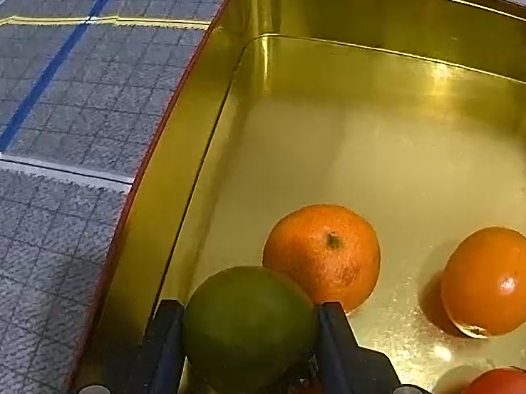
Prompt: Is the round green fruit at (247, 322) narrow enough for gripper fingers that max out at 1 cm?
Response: Nope.

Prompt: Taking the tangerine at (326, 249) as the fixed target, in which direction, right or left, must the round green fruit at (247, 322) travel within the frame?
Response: Right.

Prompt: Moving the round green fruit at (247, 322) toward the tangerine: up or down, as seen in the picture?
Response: Up.

